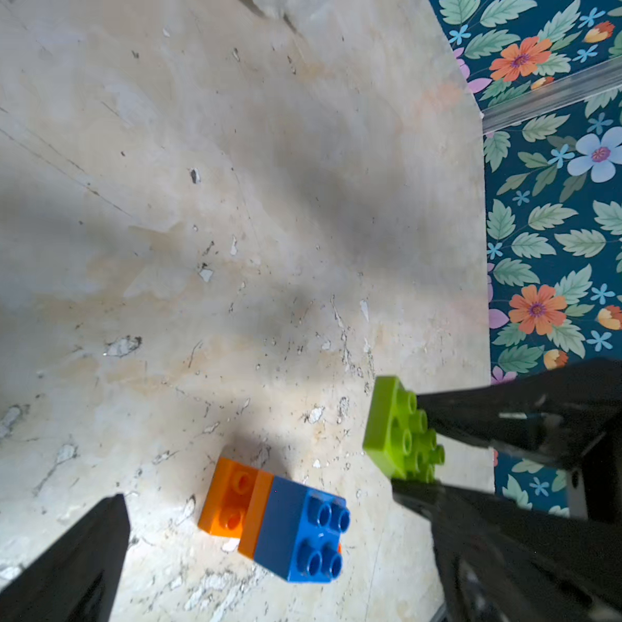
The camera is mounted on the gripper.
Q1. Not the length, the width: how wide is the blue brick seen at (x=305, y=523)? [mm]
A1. A gripper closing on the blue brick seen at (x=305, y=523) needs an opening of about 36 mm.

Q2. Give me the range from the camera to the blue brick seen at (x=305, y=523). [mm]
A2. Along the camera's viewing axis, the blue brick seen at (x=305, y=523) is 138 mm out.

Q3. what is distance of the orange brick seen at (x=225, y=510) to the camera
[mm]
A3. In camera coordinates, the orange brick seen at (x=225, y=510) has a depth of 166 mm.

